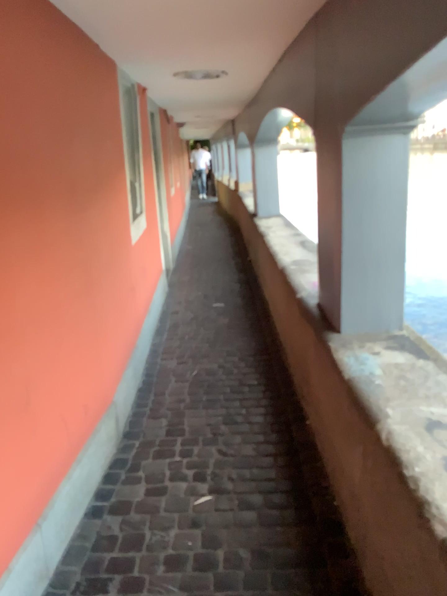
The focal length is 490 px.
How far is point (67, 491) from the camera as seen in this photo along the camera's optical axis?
6.03 feet

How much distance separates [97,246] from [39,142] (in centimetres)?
71

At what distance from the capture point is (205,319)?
427cm

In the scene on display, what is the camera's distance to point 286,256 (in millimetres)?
3986

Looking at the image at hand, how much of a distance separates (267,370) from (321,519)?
135 cm

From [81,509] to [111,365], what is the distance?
2.48 feet

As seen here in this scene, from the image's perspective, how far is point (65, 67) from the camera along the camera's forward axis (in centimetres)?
195

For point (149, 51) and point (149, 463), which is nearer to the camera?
point (149, 463)

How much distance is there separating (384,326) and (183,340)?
200 cm

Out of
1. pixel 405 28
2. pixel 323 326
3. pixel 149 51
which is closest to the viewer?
pixel 405 28

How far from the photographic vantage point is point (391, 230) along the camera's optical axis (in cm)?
197

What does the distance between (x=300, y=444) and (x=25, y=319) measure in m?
1.45

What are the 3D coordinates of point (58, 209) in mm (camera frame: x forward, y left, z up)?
(1839, 622, 310)

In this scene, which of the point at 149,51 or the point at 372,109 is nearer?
the point at 372,109

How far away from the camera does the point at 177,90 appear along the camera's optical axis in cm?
422

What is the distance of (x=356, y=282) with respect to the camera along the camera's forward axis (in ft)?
6.96

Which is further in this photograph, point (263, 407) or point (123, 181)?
point (123, 181)

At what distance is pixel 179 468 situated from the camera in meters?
2.24

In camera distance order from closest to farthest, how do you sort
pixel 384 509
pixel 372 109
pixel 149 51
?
pixel 384 509 → pixel 372 109 → pixel 149 51

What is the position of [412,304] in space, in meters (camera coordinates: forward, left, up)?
(2.10, -0.82, -0.06)

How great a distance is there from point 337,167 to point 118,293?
55.4 inches

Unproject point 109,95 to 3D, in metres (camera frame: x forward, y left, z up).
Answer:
(2.68, 0.62, 1.08)

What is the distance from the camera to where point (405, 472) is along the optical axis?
49.2 inches
